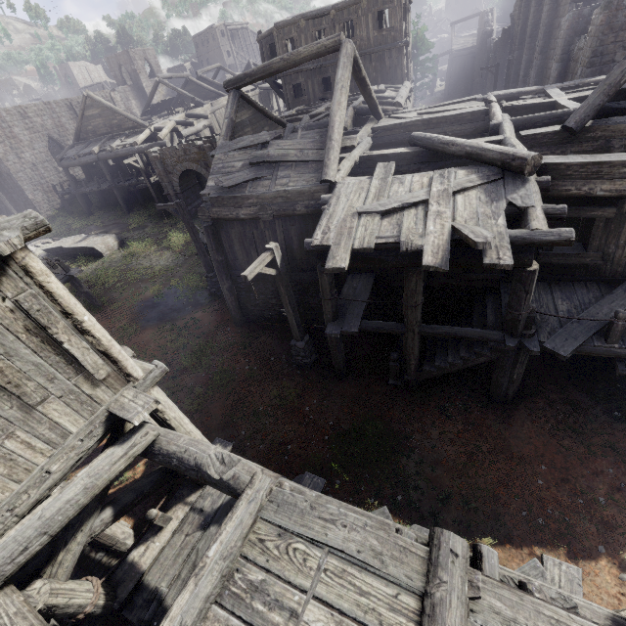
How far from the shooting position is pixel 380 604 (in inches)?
117

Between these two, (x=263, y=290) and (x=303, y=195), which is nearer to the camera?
(x=303, y=195)

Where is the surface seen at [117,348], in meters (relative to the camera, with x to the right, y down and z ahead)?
(-3.09, 0.57, 4.96)

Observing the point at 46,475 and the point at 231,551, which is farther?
the point at 46,475

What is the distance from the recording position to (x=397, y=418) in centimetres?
919

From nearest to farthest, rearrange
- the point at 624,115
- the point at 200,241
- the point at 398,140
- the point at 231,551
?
the point at 231,551 < the point at 624,115 < the point at 398,140 < the point at 200,241

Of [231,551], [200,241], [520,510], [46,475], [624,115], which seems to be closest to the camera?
[231,551]

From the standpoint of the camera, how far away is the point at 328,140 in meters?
9.20

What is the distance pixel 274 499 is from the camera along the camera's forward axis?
394cm

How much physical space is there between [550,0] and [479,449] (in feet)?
86.3

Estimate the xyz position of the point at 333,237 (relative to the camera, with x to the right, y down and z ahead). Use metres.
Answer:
(0.47, -1.78, 7.36)

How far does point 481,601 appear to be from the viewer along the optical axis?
9.67ft

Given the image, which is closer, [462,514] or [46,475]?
[46,475]

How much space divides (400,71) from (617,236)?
21.6 meters

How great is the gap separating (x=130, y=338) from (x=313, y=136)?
1135cm

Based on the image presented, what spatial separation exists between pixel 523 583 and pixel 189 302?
15.8 m

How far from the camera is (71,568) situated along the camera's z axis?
4633 millimetres

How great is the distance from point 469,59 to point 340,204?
47603 millimetres

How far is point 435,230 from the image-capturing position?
643 centimetres

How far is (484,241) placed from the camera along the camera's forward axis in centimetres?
539

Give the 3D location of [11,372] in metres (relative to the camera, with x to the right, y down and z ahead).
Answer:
(-3.66, 0.72, 3.79)

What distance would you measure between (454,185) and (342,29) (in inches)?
885

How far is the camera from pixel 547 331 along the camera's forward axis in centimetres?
736
